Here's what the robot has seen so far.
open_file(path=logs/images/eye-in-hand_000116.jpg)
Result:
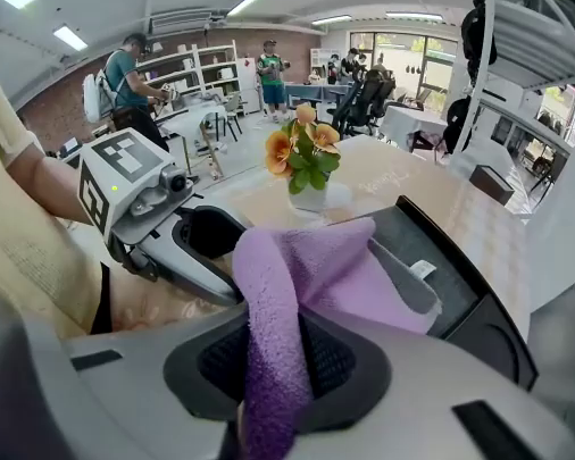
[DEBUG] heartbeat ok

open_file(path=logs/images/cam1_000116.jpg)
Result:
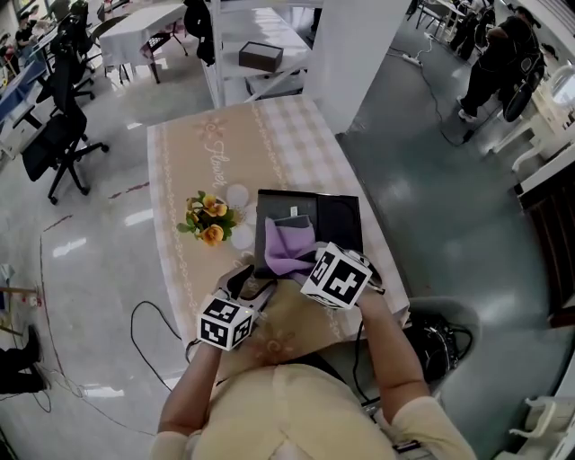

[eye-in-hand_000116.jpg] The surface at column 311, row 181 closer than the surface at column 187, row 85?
yes
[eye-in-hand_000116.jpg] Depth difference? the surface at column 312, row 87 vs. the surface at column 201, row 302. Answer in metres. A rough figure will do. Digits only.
1.88
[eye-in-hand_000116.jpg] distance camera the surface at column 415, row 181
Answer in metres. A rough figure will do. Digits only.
0.36
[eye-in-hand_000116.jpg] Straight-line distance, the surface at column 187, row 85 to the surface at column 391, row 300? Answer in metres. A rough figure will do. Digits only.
4.72
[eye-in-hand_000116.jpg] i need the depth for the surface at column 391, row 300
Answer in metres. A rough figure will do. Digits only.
0.13
